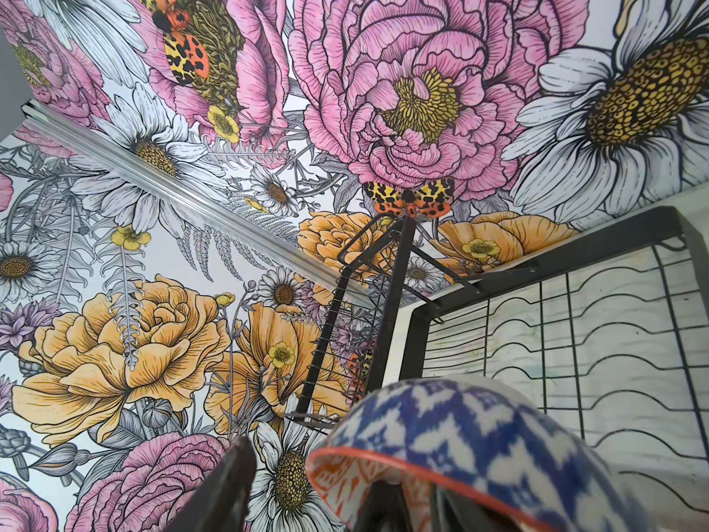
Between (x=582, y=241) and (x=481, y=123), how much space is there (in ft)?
0.621

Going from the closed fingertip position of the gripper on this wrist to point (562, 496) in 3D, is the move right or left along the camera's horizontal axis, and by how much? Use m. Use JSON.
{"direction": "right", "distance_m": 0.051}

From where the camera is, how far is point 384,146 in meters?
0.471

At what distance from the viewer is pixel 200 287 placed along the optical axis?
0.667 meters

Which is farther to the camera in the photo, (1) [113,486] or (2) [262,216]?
(2) [262,216]

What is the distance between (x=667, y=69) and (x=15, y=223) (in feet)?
3.236

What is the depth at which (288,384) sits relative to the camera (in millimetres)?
693

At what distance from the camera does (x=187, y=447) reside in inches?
22.08

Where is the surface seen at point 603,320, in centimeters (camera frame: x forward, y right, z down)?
(36.5, 29.3, 6.0)

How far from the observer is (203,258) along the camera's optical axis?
690 millimetres

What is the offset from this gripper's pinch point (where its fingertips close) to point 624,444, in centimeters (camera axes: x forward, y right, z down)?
(20.3, 26.6, 10.7)

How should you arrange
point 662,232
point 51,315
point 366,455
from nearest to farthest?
point 366,455
point 662,232
point 51,315

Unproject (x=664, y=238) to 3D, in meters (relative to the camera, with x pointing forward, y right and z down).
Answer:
(0.349, 0.344, -0.028)

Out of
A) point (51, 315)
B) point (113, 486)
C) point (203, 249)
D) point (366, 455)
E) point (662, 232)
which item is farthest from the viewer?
point (203, 249)

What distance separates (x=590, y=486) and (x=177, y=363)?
0.693 m

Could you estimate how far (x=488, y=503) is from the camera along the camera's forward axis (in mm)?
65

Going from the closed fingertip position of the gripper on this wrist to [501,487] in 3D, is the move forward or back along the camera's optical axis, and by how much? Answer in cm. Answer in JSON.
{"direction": "back", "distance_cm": 2.6}

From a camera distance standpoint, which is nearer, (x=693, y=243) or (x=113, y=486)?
(x=693, y=243)

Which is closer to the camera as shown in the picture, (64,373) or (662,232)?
(662,232)

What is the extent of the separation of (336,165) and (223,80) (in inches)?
8.23

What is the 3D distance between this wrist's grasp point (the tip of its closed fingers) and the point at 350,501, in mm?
72

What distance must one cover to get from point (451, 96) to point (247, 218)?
52.8 cm

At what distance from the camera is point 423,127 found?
16.89 inches

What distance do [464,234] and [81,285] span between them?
2.460 feet

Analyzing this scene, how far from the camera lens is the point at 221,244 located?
0.721m

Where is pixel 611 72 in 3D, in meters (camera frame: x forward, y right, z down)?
(0.326, 0.261, -0.183)

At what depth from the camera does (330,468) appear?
0.133 m
